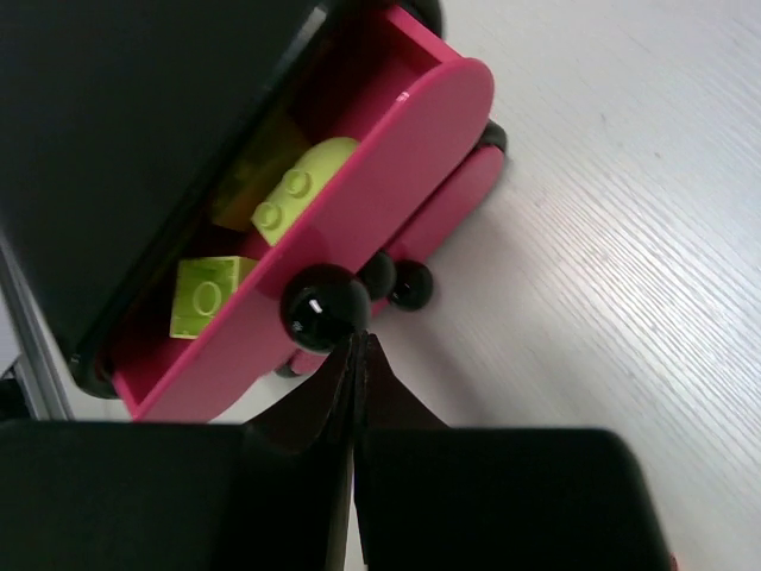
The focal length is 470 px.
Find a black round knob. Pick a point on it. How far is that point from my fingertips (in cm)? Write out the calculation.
Where the fingertips would meet: at (361, 344), depth ~ 14.9 cm
Black round knob: at (326, 302), depth ~ 14.6 cm
Forward = object depth - fingertip depth = 14.6 - 14.9 = -0.3 cm
Right of the fingertips ~ -1.1 cm
Down from the fingertips ~ -1.3 cm
Straight-line distance = sqrt(forward**2 + right**2 + down**2) = sqrt((-0.3)**2 + (-1.1)**2 + (-1.3)**2) = 1.7 cm
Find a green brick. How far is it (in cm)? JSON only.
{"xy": [207, 280], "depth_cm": 16.8}
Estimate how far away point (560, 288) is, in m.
0.27
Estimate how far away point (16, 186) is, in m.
0.19
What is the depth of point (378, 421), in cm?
8.0
